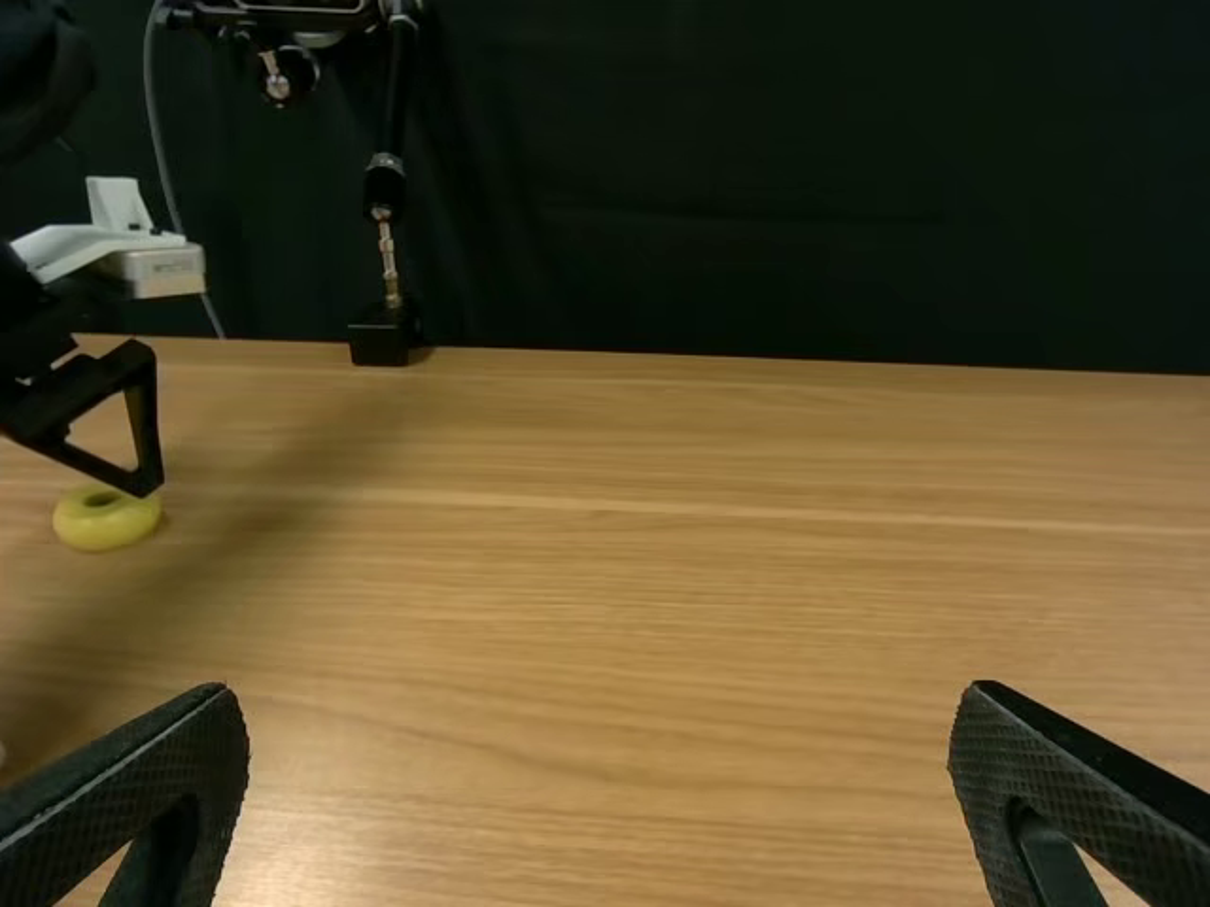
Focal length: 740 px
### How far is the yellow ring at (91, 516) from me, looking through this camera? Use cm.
approximately 37.7 cm

